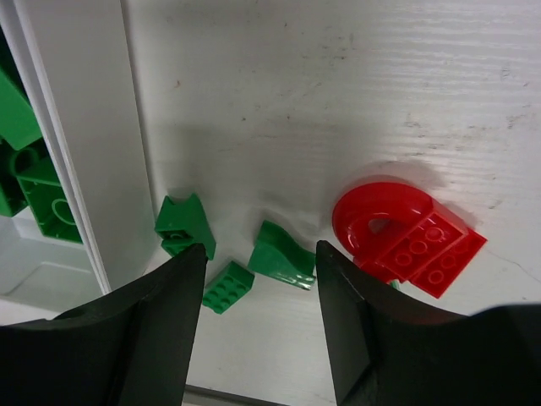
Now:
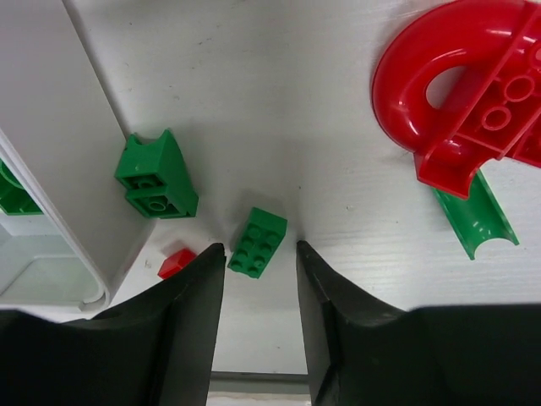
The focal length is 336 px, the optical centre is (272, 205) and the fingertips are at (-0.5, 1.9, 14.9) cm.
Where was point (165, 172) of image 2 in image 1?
[191, 227]
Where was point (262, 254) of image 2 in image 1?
[229, 298]
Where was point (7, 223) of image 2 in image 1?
[22, 228]
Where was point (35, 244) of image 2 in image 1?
[43, 251]
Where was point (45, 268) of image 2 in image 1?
[51, 275]
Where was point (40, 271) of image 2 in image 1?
[46, 277]
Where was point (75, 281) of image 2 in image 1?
[79, 293]
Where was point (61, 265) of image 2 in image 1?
[66, 275]
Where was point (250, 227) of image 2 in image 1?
[226, 278]
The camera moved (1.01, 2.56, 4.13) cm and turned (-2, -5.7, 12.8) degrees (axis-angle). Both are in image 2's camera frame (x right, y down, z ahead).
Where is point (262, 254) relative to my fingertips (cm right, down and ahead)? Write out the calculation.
Same point in image 1: (229, 298)
Lens distortion: small
Corrected for the turn = (229, 298) rotated by (2, 5.7, -12.8) degrees = (283, 289)
Parallax in y = 289 - 254 = 35 px
Pixels from centre = 289 - 205 = 84 px
Depth = (focal length × move down - pixels from centre × move ahead) / parallax = (336 × 2.56 - 84 × 4.13) / 35 = (860.16 - 346.92) / 35 = 513.24 / 35 = 14.7 cm
Right of the camera = (x - centre x) × depth / focal length = (262 - 272) × 14.7 / 336 = -0.4 cm
Down from the camera = (y - centre y) × depth / focal length = (254 - 205) × 14.7 / 336 = 2.1 cm
From the fingertips = (right, down, depth) - fingertips = (-0.4, 2.1, 14.7) - (-0.5, 1.9, 14.9) = (0.1, 0.2, -0.2) cm
Between the fingers? yes
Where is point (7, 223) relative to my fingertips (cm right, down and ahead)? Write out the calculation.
Same point in image 1: (22, 228)
Lens distortion: small
Corrected for the turn = (22, 228) rotated by (2, 5.7, -12.8) degrees = (80, 263)
Parallax in x = 80 - 7 = 73 px
Pixels from centre = 80 - 272 = -192 px
Depth = (focal length × move right - pixels from centre × move ahead) / parallax = (336 × 1.01 - (-192) × 4.13) / 73 = (339.36 - (-792.96)) / 73 = 1132.32 / 73 = 15.5 cm
Right of the camera ≈ -12.4 cm
Down from the camera ≈ 0.9 cm
From the fingertips = (right, down, depth) - fingertips = (-12.4, 0.9, 15.5) - (-0.5, 1.9, 14.9) = (-11.9, -1.0, 0.6) cm
Between the fingers? no
